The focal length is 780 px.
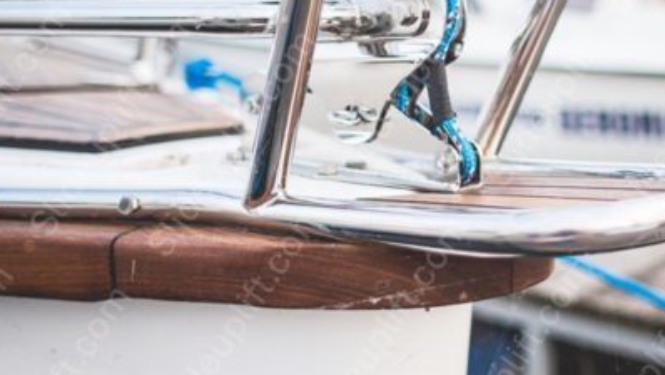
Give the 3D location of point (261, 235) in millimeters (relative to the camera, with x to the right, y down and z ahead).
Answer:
(-82, 56, 970)

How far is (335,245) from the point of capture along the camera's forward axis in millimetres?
930

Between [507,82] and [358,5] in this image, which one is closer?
[358,5]

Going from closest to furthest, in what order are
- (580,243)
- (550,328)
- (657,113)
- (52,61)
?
(580,243), (52,61), (550,328), (657,113)

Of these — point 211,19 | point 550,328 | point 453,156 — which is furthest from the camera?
point 550,328

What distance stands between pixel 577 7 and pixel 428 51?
14.2 feet

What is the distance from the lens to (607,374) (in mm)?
3278

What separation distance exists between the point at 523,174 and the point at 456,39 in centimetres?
28

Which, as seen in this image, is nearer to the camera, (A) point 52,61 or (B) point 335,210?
(B) point 335,210

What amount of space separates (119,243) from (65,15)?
0.97 feet

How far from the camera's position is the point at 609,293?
3424mm

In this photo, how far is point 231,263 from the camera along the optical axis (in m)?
0.96

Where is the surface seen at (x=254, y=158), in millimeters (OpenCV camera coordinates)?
(-88, -35, 936)

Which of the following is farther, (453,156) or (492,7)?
(492,7)

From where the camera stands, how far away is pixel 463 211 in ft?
2.72

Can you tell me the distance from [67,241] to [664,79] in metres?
3.96

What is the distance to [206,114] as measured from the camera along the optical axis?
173cm

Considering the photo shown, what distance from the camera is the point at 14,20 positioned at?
106 cm

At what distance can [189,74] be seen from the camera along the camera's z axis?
201cm

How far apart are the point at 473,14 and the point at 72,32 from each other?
4.39m

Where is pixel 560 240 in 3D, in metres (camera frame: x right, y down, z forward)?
(0.23, 0.05, 0.77)

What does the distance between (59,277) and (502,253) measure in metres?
0.55

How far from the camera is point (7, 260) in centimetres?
105
